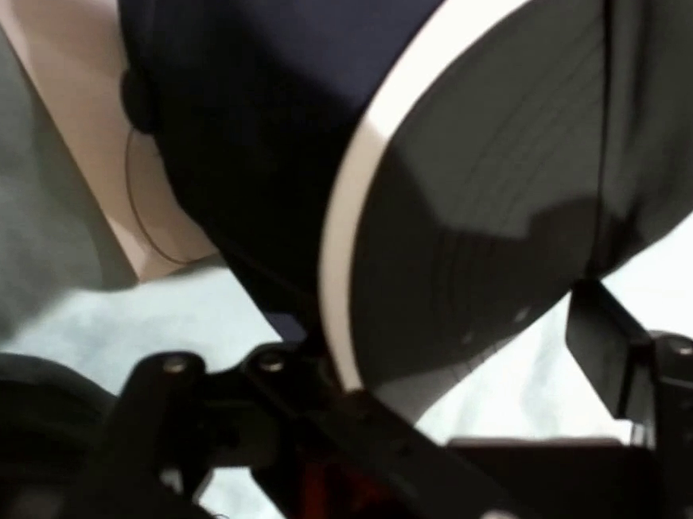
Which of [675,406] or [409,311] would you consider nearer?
[675,406]

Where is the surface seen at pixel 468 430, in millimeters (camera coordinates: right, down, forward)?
(62, 87, 295)

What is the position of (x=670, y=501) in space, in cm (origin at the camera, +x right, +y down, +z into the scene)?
(4.0, 3.0, 7.2)

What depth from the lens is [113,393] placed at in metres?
0.20

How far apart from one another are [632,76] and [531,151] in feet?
0.08

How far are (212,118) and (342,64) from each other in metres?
0.03

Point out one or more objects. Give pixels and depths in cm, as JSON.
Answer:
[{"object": "navy cap", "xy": [277, 31], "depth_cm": 9.9}]

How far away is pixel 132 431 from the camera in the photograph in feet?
0.31

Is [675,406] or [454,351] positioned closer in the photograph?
[675,406]

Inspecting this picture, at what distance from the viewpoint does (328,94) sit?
9.7 cm

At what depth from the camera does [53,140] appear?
15.3 centimetres

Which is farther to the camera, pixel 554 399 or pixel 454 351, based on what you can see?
pixel 554 399

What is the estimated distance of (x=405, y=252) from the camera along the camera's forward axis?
113 mm

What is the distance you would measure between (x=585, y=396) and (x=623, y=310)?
19.9 cm

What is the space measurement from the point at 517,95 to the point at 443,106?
16mm

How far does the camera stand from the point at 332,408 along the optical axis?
0.331 feet

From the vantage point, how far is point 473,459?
8.7cm

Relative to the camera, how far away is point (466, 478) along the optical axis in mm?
76
